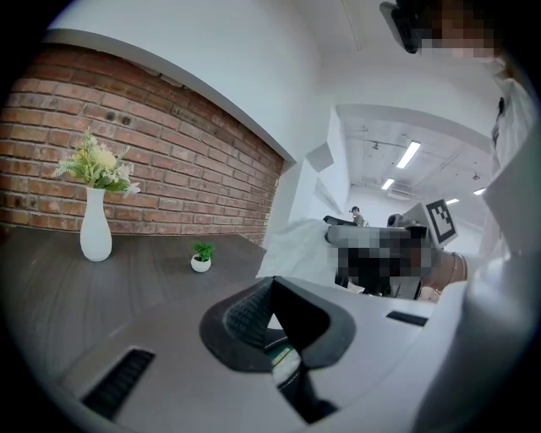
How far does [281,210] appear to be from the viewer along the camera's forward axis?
1.087 m

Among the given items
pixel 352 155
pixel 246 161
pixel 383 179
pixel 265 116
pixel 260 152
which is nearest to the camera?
pixel 265 116

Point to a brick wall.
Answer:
(151, 161)

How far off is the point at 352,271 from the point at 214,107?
832mm

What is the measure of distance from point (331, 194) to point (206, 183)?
2.244m

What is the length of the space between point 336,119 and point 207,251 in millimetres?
1547

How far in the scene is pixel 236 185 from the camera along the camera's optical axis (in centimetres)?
77.2

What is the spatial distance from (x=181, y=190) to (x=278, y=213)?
764mm

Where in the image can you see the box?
[286, 359]

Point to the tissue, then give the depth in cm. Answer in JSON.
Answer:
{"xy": [295, 245], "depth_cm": 15.7}

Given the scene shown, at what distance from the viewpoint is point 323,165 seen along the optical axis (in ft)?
3.972

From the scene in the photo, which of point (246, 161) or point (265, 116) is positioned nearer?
point (265, 116)

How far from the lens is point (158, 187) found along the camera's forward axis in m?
0.432

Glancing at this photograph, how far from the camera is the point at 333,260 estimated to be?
15.9 centimetres

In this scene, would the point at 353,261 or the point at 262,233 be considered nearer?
the point at 353,261

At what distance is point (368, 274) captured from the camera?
0.153 metres

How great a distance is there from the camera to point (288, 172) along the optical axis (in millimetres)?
1070

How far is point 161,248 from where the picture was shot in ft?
1.284

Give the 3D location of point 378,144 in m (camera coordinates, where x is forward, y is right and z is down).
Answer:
(2.199, 2.490, -1.682)

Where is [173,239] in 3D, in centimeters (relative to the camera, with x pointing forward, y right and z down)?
(49.2, -44.5, 10.7)
